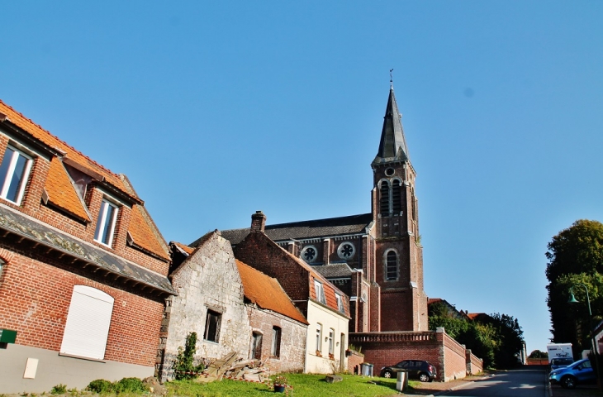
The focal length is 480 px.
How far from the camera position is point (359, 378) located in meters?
24.6

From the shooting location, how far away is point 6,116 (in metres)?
11.4

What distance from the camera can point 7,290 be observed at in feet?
35.3

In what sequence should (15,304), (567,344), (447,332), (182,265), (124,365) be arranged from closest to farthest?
1. (15,304)
2. (124,365)
3. (182,265)
4. (567,344)
5. (447,332)

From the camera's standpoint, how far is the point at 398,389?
2084cm

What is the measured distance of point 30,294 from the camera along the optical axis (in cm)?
1134

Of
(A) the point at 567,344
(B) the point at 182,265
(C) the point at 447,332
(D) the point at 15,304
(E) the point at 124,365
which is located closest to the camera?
(D) the point at 15,304

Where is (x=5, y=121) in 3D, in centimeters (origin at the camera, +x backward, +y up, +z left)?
(-1145, 183, 709)

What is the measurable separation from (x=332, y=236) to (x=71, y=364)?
135ft

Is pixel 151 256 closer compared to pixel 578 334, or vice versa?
pixel 151 256

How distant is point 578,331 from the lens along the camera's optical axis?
4616cm

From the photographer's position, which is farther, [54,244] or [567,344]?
[567,344]

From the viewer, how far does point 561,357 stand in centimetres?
3791

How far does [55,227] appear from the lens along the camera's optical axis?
1261 cm

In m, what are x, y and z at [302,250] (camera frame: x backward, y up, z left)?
(-53.50, -5.78, -0.14)

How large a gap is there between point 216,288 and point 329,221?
38.9 meters

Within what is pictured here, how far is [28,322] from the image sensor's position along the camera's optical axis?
1124 cm

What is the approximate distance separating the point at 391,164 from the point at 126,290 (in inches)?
1802

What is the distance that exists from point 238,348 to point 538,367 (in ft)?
189

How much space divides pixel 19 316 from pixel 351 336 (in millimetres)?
26382

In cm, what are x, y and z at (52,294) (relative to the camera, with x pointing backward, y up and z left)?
(-1191, -238, 620)

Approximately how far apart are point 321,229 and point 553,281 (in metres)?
26.7

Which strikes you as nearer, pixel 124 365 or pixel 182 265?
pixel 124 365
